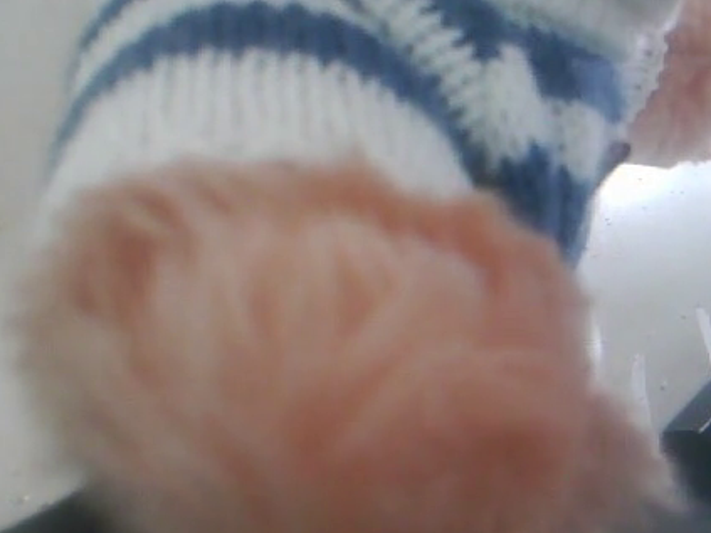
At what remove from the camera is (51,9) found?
292mm

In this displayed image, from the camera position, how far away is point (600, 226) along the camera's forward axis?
0.551 meters

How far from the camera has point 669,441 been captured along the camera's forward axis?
1.805 ft

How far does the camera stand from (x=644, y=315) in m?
0.573

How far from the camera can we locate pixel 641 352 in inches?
22.02

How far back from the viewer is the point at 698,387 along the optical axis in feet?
1.996

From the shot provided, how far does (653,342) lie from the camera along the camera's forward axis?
574 millimetres

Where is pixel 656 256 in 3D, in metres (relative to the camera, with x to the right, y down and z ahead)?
(0.218, -0.008, 0.602)

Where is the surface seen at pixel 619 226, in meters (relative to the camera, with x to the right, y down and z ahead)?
(0.182, -0.028, 0.571)

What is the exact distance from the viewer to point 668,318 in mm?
597

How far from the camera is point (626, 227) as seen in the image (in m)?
0.576
